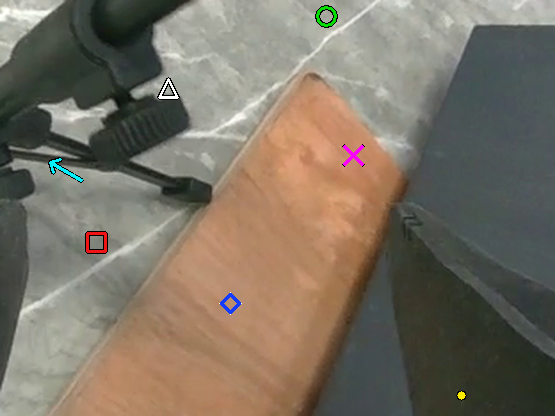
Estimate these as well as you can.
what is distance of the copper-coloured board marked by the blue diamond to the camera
0.33 meters
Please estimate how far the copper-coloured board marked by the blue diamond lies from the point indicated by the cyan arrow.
0.10 meters
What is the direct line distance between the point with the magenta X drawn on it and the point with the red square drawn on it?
0.14 meters
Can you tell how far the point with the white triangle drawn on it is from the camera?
0.34 meters
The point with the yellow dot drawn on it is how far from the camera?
0.10 meters
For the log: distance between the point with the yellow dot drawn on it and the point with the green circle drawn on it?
0.32 meters
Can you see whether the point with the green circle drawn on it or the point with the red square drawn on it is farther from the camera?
the point with the green circle drawn on it
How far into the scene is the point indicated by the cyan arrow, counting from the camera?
0.28 meters
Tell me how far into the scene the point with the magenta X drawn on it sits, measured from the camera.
0.39 meters
